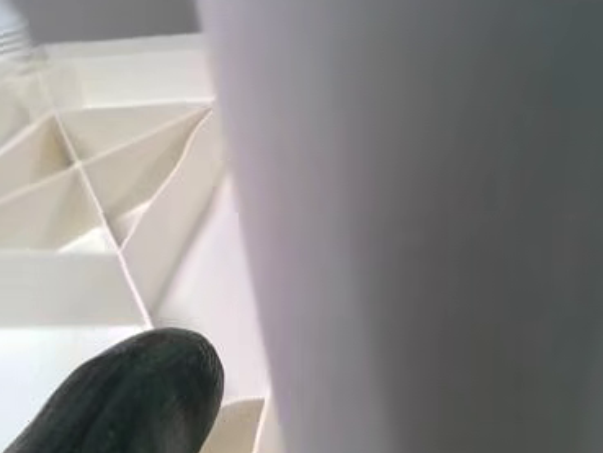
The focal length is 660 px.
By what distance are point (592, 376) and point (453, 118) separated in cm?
2.2

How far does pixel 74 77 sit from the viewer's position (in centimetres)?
49.3

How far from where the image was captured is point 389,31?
2.07 inches

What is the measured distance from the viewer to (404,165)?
0.170ft

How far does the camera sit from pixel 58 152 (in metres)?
0.449

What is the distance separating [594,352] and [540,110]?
0.060 ft

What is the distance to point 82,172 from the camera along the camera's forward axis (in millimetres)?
384

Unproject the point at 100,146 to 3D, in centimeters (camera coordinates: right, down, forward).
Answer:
(-13.2, -5.2, 45.1)

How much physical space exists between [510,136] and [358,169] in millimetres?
15

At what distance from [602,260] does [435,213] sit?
0.012 metres

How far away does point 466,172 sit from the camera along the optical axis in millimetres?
48

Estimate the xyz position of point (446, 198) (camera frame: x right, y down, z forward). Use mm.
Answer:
(11, -2, 49)

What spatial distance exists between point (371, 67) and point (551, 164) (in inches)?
0.70

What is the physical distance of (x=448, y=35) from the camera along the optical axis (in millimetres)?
48

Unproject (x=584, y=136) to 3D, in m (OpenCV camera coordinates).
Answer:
(0.019, -0.006, 0.044)

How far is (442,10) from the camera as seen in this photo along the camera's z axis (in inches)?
1.88

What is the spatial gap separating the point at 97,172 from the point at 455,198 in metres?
0.365

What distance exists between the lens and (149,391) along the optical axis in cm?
7.6
